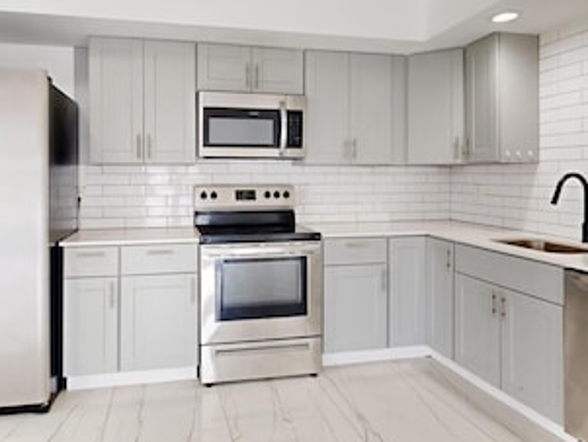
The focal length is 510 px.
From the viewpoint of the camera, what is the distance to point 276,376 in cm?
319

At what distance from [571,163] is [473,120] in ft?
2.16

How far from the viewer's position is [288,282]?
3239 millimetres

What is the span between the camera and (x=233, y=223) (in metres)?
3.71

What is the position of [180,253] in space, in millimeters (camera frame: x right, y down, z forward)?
(-696, 196, 3071)

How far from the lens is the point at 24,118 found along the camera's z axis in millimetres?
2545

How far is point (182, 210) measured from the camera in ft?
12.0

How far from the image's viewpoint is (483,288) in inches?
118

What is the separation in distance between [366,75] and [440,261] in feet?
4.68

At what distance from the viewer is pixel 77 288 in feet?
9.48

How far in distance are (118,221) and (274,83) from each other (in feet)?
4.78

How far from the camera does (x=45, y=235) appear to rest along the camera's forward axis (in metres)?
2.63

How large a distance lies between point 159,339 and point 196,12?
194 centimetres

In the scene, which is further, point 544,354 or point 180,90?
point 180,90

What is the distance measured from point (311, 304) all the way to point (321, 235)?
0.44m

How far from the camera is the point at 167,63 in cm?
329

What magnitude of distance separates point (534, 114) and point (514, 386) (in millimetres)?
1726

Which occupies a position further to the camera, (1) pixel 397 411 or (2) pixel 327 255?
(2) pixel 327 255

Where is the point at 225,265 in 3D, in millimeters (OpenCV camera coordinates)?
(-427, 268, 3104)

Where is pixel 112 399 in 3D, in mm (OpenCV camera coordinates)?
(-1036, 1011, 2833)
